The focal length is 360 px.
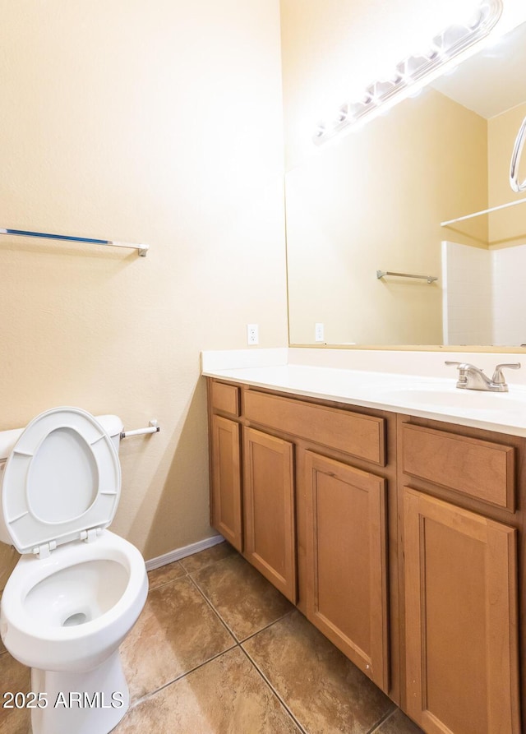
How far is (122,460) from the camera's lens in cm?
154

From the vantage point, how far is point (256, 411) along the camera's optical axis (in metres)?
1.38

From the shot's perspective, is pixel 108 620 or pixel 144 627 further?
pixel 144 627

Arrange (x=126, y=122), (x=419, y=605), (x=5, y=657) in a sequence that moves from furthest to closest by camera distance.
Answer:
(x=126, y=122), (x=5, y=657), (x=419, y=605)

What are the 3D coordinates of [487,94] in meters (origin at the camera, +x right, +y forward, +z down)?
(0.73, 1.17, -0.89)

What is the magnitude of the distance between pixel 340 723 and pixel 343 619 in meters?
0.24

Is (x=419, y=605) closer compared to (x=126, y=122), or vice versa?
(x=419, y=605)

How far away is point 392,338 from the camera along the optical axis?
1.49 meters

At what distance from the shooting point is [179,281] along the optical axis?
1.64 metres

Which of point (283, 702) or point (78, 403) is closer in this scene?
point (283, 702)

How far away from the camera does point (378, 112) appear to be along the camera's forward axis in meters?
1.52

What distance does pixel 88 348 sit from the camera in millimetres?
1438

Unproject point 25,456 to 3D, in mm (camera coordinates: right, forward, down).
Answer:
(-722, 1095, 273)

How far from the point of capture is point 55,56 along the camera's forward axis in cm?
133

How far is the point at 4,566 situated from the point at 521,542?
1607 millimetres

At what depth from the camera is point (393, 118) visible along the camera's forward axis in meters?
1.49

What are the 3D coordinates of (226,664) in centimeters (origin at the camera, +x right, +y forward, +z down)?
(-12, 115, 95)

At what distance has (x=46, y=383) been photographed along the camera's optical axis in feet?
4.47

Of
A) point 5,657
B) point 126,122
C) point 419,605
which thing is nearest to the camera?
point 419,605

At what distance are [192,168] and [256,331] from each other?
32.3 inches

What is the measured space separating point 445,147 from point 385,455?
1.17m

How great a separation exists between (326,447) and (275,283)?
1.13m

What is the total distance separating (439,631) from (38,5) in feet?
7.52
